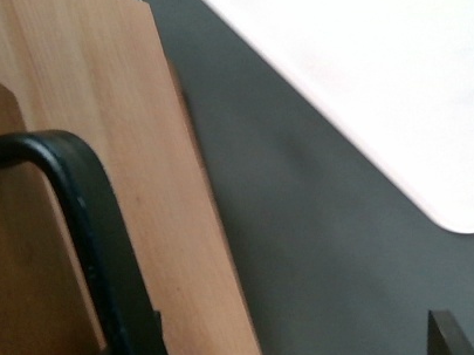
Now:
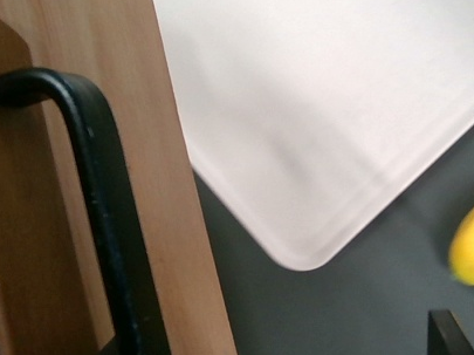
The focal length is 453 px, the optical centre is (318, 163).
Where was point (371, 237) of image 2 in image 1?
out of view
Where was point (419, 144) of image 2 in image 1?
out of view
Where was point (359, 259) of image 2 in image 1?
out of view
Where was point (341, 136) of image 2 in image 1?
out of view
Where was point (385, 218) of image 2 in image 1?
out of view
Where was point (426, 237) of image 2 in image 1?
out of view
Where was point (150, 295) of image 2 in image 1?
on the gripper
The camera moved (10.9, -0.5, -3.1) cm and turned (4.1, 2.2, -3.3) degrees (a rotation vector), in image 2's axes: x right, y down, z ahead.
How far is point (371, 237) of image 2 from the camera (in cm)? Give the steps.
Match in image 1: out of view, so can't triangulate
Depth ≈ 35.9 cm
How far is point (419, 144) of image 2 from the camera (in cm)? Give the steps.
Match in image 1: out of view, so can't triangulate
Depth ≈ 34.4 cm
